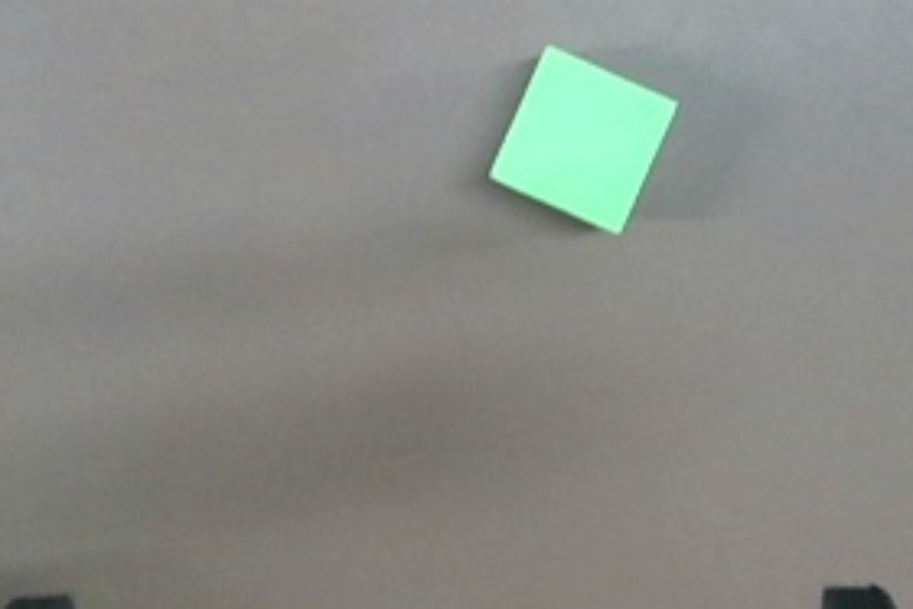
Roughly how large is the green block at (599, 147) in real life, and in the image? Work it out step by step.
Physical span ≈ 6.0 cm
Edges: (516, 111), (648, 169)
Span in the image = √((648 − 516)² + (169 − 111)²) = 144 px
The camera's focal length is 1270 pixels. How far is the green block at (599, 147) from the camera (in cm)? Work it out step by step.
Depth = focal length × physical span / span in the image = 1270 × 6.0 / 144 = 52.9 cm
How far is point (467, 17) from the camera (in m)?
0.58
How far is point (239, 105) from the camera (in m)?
0.59
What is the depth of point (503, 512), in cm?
59.8
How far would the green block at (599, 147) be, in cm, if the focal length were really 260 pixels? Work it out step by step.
Depth = focal length × physical span / span in the image = 260 × 6.0 / 144 = 10.8 cm
